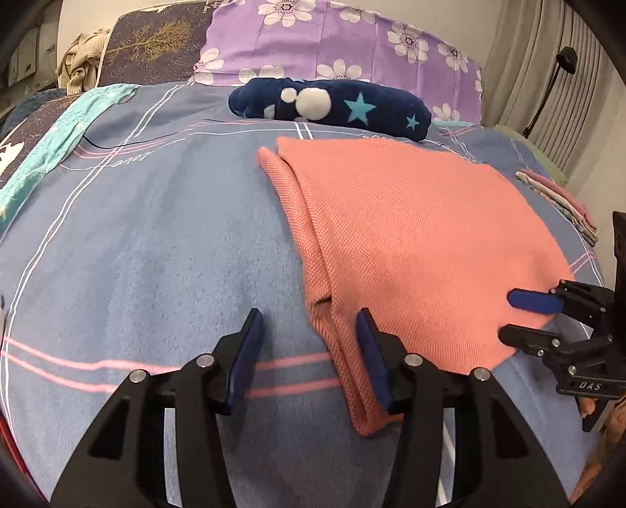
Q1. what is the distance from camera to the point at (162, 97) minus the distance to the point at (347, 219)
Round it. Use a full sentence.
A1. The front-to-back separation from the point at (347, 219) back to the point at (162, 97) is 23 cm.

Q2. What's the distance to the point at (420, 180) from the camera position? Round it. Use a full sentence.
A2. The distance from the camera to the point at (420, 180) is 22 cm.

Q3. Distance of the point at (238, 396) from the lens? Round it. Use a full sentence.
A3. The estimated depth of the point at (238, 396) from the camera is 7 cm.

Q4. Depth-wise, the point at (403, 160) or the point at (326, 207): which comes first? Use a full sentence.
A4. Between the point at (403, 160) and the point at (326, 207), the one more in the foreground is the point at (326, 207).

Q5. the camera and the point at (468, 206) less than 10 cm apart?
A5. no

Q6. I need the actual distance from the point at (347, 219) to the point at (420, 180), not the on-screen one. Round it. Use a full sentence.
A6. In the real scene, the point at (347, 219) and the point at (420, 180) are separated by 12 cm, point to point.

